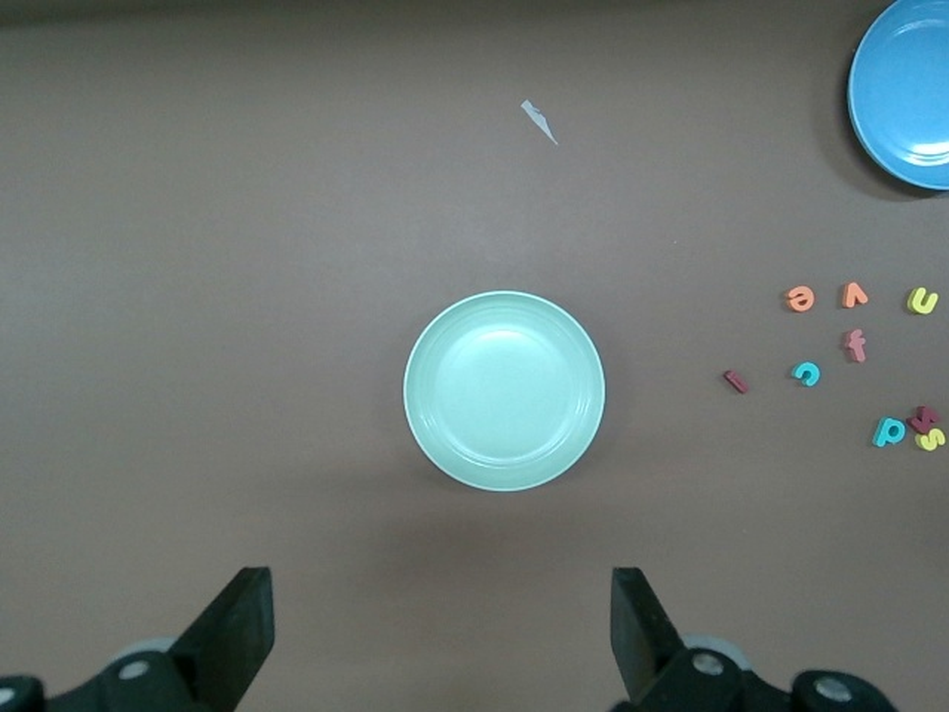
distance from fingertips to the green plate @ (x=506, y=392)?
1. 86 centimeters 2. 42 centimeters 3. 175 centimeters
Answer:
2
